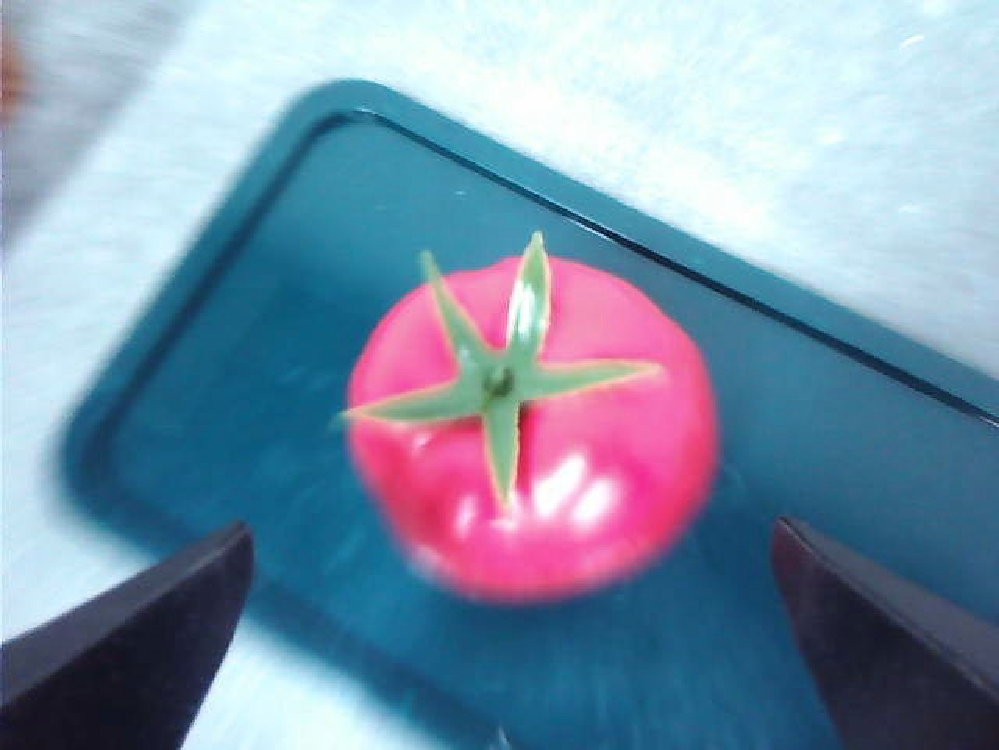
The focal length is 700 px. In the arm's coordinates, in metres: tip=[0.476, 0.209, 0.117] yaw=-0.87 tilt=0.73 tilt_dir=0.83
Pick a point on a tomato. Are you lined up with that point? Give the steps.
Tomato: at (533, 410)
Going straight down, the gripper lands at: (524, 551)
Gap right in the image ≈ 0.003 m
Gap up in the image ≈ 0.025 m
Image right, in the arm's axes = (cos(yaw), sin(yaw)) = (cos(-0.87), sin(-0.87)) = (0.645, -0.764)
Image up, in the arm's axes = (-sin(yaw), cos(yaw)) = (0.764, 0.645)
Move = gap right * image right + gap up * image up = 0.003 * (0.645, -0.764) + 0.025 * (0.764, 0.645) = (0.021, 0.014) m
Target = tip + move = (0.476, 0.209) + (0.021, 0.014) = (0.497, 0.223) m
Distance to move = sqrt(0.021^2 + 0.014^2) = 0.025 m
Lined up (within 0.02 m)? 0.025 >= 0.02, so no
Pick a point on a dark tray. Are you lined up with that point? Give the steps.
Dark tray: at (862, 433)
Going straight down, the gripper lands at: (524, 551)
Gap right in the image ≈ 0.089 m
Gap up in the image ≈ 0.037 m
Image right, in the arm's axes = (cos(yaw), sin(yaw)) = (cos(-0.87), sin(-0.87)) = (0.645, -0.764)
Image up, in the arm's axes = (-sin(yaw), cos(yaw)) = (0.764, 0.645)
Move = gap right * image right + gap up * image up = 0.089 * (0.645, -0.764) + 0.037 * (0.764, 0.645) = (0.086, -0.044) m
Target = tip + move = (0.476, 0.209) + (0.086, -0.044) = (0.562, 0.165) m
Distance to move = sqrt(0.086^2 + (-0.044)^2) = 0.097 m
Lined up (within 0.02 m)? 0.097 >= 0.02, so no
